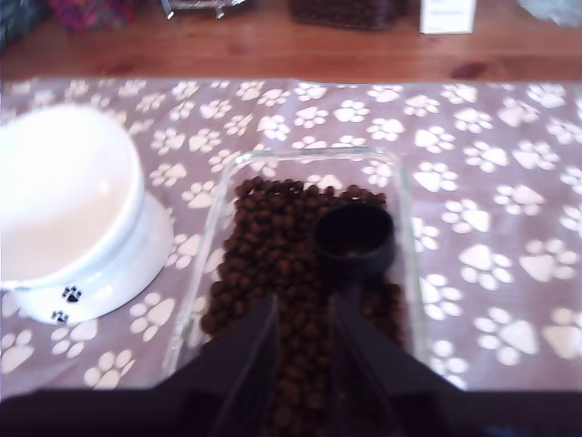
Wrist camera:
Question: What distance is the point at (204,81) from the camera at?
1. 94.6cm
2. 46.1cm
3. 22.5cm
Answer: 2. 46.1cm

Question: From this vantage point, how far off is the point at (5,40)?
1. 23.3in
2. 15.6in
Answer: 1. 23.3in

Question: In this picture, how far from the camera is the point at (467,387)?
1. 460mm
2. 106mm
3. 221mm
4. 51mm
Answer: 3. 221mm

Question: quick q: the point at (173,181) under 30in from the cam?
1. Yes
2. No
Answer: 1. Yes

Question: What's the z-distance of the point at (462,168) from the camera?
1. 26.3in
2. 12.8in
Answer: 2. 12.8in

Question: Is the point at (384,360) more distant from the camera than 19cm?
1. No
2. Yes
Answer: 1. No

